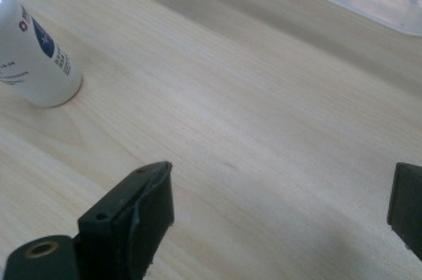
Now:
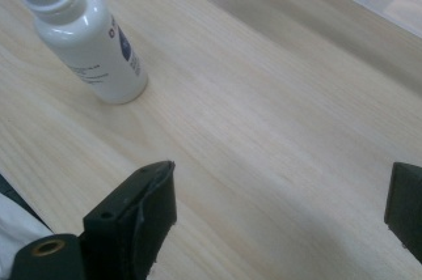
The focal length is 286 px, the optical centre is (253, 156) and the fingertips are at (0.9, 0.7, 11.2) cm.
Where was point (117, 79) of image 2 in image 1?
[41, 78]
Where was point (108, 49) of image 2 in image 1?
[22, 44]
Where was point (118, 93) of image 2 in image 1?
[47, 94]
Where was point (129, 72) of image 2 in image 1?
[55, 71]
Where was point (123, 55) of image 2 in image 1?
[44, 51]
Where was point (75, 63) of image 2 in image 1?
out of view
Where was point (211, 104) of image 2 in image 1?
[150, 97]
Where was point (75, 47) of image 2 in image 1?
out of view
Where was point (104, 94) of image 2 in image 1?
[32, 97]
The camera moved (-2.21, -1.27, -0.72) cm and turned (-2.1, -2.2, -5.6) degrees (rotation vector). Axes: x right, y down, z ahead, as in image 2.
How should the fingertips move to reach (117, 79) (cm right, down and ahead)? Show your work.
Same point in image 1: (41, 78)
Lens distortion: small
Without the rotation = (41, 78) rotated by (2.1, 2.2, 5.6) degrees = (64, 49)
Shift in x = 64 − 117 = -53 px
Pixels from centre = 64 − 253 = -189 px
Depth = (focal length × move right − pixels from centre × move ahead) / shift = (286 × (-2.21) − (-189) × (-0.72)) / (-53) = (-632.06 − 136.08) / (-53) = -768.14 / (-53) = 14.5 cm
Right of the camera = (x − centre x) × depth / focal length = (117 − 253) × 14.5 / 286 = -6.9 cm
Down from the camera = (y − centre y) × depth / focal length = (79 − 156) × 14.5 / 286 = -3.9 cm
From the fingertips = (right, down, depth) − fingertips = (-6.9, -3.9, 14.5) − (0.9, 0.7, 11.2) = (-7.8, -4.6, 3.3) cm
Between the fingers? no
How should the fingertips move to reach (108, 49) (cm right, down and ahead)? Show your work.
Same point in image 1: (22, 44)
Lens distortion: small
Without the rotation = (22, 44) rotated by (2.1, 2.2, 5.6) degrees = (48, 14)
Shift in x = 48 − 108 = -60 px
Pixels from centre = 48 − 253 = -205 px
Depth = (focal length × move right − pixels from centre × move ahead) / shift = (286 × (-2.21) − (-205) × (-0.72)) / (-60) = (-632.06 − 147.6) / (-60) = -779.66 / (-60) = 13.0 cm
Right of the camera = (x − centre x) × depth / focal length = (108 − 253) × 13.0 / 286 = -6.6 cm
Down from the camera = (y − centre y) × depth / focal length = (49 − 156) × 13.0 / 286 = -4.9 cm
From the fingertips = (right, down, depth) − fingertips = (-6.6, -4.9, 13.0) − (0.9, 0.7, 11.2) = (-7.5, -5.6, 1.8) cm
Between the fingers? no
